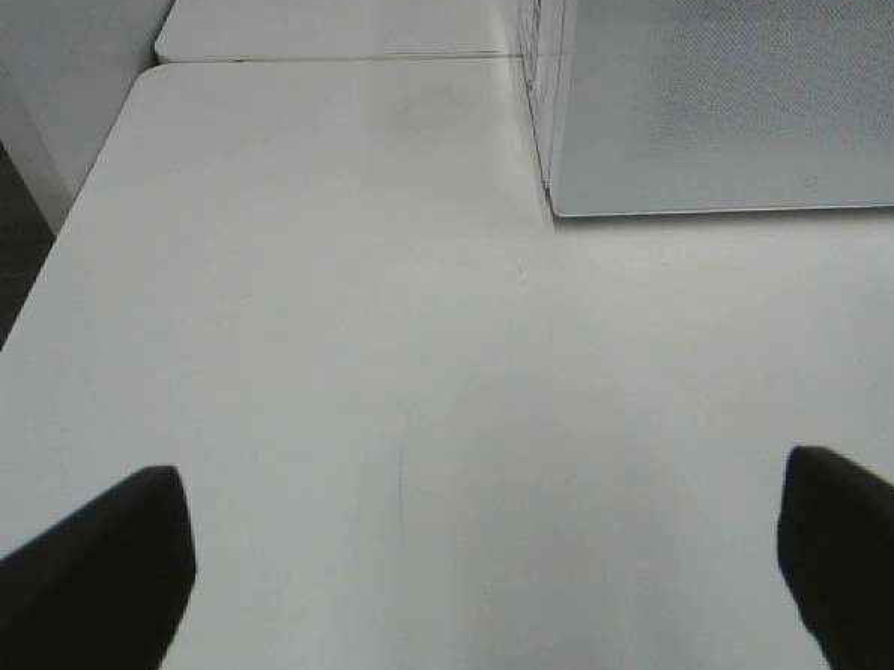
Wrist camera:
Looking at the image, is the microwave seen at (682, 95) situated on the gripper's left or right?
Confirmed: right.
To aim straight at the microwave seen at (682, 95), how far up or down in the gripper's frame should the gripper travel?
That's 3.3 cm up, gripper frame.
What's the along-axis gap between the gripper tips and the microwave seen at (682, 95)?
The microwave seen at (682, 95) is 37.5 cm ahead.
